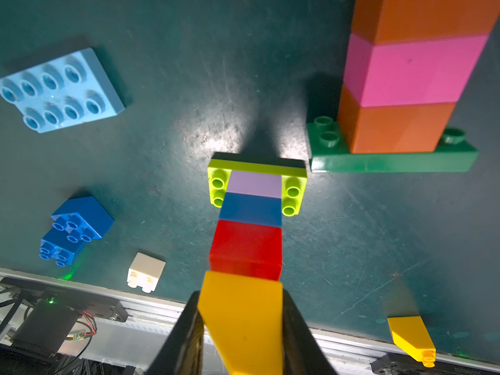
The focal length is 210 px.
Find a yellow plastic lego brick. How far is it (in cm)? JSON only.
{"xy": [239, 301], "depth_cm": 7.8}
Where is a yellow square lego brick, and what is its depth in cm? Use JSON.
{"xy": [220, 168], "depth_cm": 12.1}
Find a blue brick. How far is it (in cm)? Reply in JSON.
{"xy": [62, 94], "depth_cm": 11.4}
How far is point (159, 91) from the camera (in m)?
0.117
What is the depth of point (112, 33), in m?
0.103
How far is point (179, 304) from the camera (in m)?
0.297
